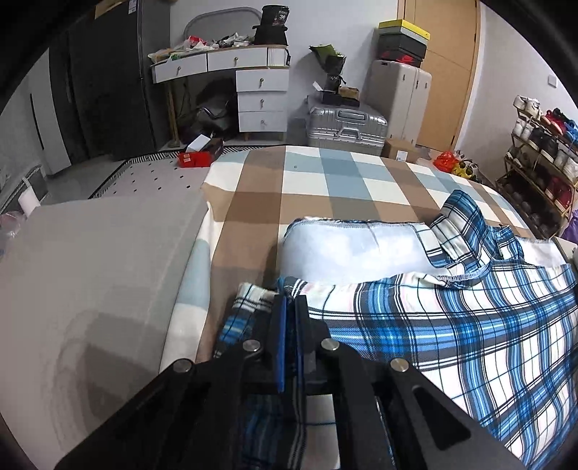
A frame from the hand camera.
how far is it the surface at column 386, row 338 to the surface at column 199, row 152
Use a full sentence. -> The distance from the surface at column 386, row 338 to the surface at column 199, row 152 is 129.2 centimeters.
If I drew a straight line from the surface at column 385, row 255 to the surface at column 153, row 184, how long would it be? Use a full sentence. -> The direct distance between the surface at column 385, row 255 and the surface at column 153, row 184 works out to 127.9 centimeters.
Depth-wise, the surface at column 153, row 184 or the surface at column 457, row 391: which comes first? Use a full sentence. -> For the surface at column 153, row 184 versus the surface at column 457, row 391, closer to the camera is the surface at column 457, row 391.
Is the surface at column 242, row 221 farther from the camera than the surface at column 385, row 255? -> Yes
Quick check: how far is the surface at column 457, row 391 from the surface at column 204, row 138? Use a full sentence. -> The direct distance between the surface at column 457, row 391 and the surface at column 204, row 138 works out to 153.5 centimeters.
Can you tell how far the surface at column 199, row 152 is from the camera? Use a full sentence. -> The surface at column 199, row 152 sits 111.9 centimeters from the camera.
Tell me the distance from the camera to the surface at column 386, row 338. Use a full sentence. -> Seen from the camera, the surface at column 386, row 338 lies at a depth of 12.6 centimeters.
